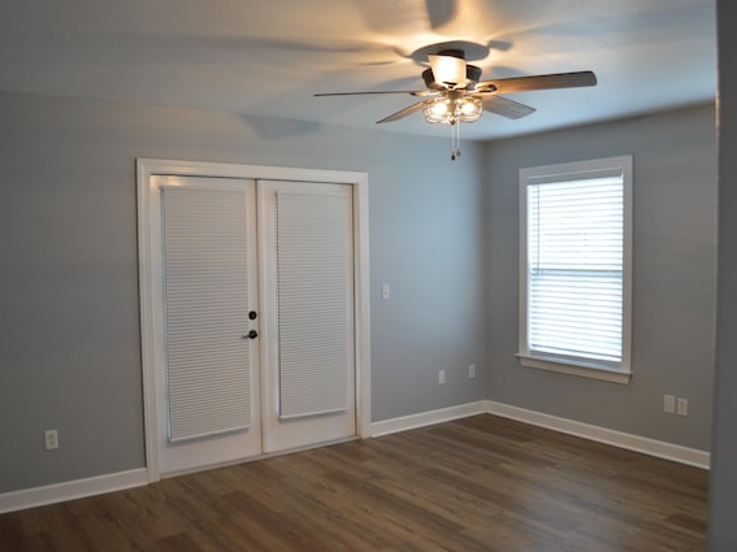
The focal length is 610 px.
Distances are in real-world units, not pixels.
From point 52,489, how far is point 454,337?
11.1 ft

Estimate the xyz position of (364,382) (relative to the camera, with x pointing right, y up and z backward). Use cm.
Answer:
(-3, -88, -500)

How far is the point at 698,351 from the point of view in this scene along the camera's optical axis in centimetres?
431

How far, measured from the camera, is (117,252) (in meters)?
3.90

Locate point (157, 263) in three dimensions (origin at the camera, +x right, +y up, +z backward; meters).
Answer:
(-1.41, 0.09, -4.06)

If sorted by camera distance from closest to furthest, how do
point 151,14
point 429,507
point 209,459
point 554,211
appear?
point 151,14
point 429,507
point 209,459
point 554,211

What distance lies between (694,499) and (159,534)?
10.3ft

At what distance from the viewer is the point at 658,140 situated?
4441mm

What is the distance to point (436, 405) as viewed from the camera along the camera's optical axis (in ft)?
17.9

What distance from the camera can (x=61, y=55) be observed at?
2.92 metres

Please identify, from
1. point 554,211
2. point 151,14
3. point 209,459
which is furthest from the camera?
point 554,211

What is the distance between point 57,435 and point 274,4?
2906 millimetres

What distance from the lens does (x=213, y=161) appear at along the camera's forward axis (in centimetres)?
424

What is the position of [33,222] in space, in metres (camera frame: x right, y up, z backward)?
(-2.02, 0.32, -3.63)

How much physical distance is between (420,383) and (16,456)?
3107mm

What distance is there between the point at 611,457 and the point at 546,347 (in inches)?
43.2

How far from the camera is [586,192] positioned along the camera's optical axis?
16.2ft

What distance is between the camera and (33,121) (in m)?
3.62

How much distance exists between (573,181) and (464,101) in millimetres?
2348

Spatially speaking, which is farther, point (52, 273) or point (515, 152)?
point (515, 152)

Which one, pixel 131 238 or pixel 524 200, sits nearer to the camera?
pixel 131 238

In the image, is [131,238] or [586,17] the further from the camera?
[131,238]

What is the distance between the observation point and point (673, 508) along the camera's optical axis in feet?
11.8
